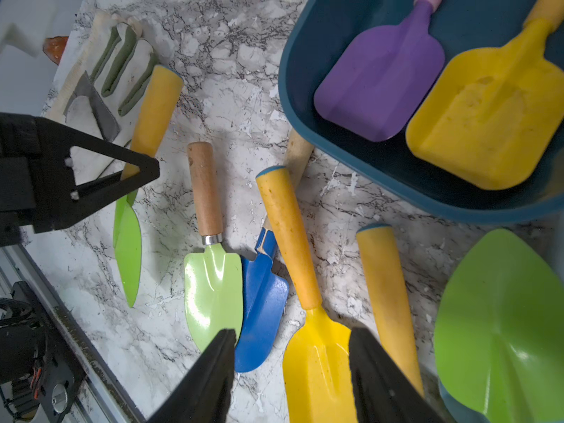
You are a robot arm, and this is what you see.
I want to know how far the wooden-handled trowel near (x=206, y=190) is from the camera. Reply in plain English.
By my estimate, the wooden-handled trowel near (x=206, y=190) is 21.6 cm from the camera.

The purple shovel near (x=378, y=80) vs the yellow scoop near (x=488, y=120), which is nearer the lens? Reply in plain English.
In the depth comparison of the purple shovel near (x=378, y=80) and the yellow scoop near (x=488, y=120), the closer one is the yellow scoop.

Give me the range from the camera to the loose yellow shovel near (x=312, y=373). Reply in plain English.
From the viewpoint of this photo, the loose yellow shovel near (x=312, y=373) is 18.4 cm away.

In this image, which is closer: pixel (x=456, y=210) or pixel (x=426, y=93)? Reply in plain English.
Of pixel (x=456, y=210) and pixel (x=426, y=93), the camera is closer to pixel (x=456, y=210).

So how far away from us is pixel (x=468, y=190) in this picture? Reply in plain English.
The camera sees pixel (x=468, y=190) at a depth of 15.5 cm.

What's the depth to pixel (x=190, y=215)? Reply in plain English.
Pixel (x=190, y=215) is at a depth of 25.6 cm.

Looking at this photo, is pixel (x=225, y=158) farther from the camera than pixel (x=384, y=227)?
Yes.

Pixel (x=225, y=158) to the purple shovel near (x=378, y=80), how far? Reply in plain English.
Pixel (x=225, y=158) and the purple shovel near (x=378, y=80) sit about 15.3 cm from each other.

